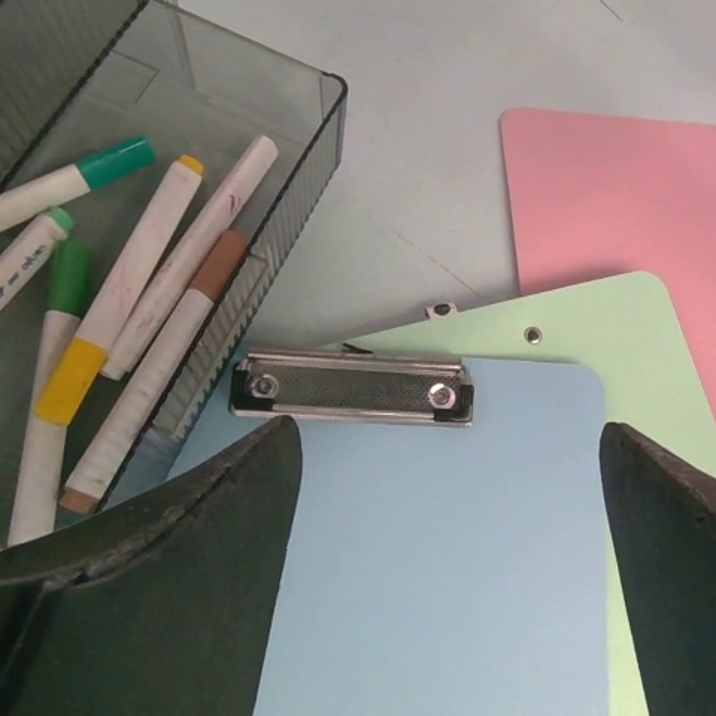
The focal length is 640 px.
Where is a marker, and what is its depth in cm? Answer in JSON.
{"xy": [69, 384], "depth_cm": 22.8}
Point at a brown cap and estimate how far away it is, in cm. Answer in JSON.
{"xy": [73, 500], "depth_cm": 22.7}
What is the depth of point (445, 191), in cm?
31.8
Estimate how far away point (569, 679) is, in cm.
25.6
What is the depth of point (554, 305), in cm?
29.6
